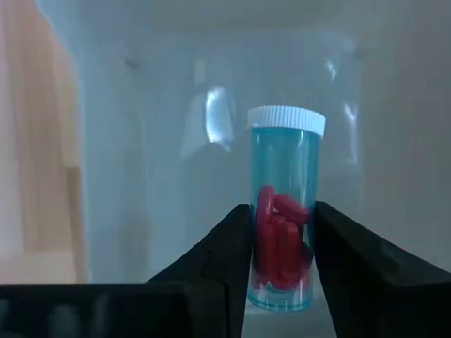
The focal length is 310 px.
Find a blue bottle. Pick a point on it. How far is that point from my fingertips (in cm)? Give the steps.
Where the fingertips would meet: at (288, 219), depth ≈ 10.9 cm
Blue bottle: at (287, 127), depth ≈ 8.9 cm
Forward = object depth − fingertip depth = 8.9 − 10.9 = -2.0 cm
Right of the fingertips ≈ -0.2 cm
Down from the fingertips ≈ -3.0 cm
Distance = √(forward² + right² + down²) = √((-2.0)² + (-0.2)² + (-3.0)²) = 3.6 cm
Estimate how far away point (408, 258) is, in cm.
6.8
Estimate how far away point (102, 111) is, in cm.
17.1
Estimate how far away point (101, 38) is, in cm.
17.1
